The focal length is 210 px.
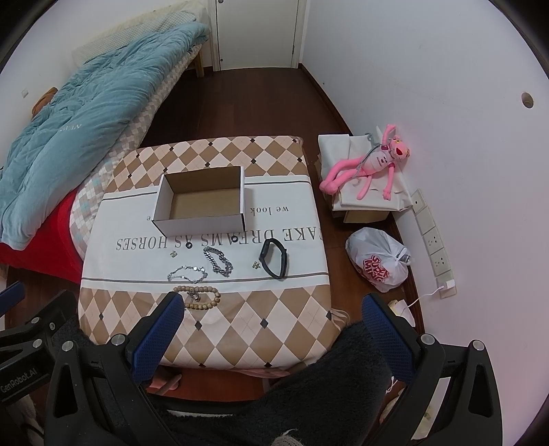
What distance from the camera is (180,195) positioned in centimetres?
46.2

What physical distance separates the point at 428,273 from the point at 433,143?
1.662 feet

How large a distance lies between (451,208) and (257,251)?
2.207 ft

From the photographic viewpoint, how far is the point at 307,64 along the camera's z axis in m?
1.633

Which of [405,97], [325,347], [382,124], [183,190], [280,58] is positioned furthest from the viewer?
[280,58]

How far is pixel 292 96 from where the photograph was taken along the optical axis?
1.507m

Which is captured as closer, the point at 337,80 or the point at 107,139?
the point at 107,139

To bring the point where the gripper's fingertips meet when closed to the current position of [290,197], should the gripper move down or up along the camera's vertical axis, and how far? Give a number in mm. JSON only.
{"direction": "up", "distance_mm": 119}

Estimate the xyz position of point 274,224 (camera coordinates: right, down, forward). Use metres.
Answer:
(0.004, -0.018, 0.445)

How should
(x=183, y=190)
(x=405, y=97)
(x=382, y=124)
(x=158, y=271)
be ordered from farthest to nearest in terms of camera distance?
1. (x=382, y=124)
2. (x=405, y=97)
3. (x=183, y=190)
4. (x=158, y=271)

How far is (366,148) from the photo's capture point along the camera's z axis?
0.905m

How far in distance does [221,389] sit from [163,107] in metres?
1.997

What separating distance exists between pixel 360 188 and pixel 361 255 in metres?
0.285

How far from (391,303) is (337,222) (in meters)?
0.453

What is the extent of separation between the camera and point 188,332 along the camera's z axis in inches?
13.26

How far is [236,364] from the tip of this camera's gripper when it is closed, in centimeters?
28.4

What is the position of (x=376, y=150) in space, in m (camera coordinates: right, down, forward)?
(0.453, -0.363, 0.799)

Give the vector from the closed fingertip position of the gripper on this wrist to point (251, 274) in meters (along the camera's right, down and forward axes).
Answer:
(-0.042, 0.042, 0.265)

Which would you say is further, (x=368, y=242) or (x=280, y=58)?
(x=280, y=58)

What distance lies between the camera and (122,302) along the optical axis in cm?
34.5

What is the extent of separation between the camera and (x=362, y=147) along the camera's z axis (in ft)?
2.985

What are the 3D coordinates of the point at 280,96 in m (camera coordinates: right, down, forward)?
(0.061, -1.137, 1.496)

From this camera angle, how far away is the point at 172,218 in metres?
0.437

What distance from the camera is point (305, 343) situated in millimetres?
341

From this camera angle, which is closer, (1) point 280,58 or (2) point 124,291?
(2) point 124,291

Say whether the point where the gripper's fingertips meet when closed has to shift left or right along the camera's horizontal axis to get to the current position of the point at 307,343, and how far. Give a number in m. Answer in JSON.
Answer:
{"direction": "right", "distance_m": 0.062}

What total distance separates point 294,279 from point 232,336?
159 millimetres
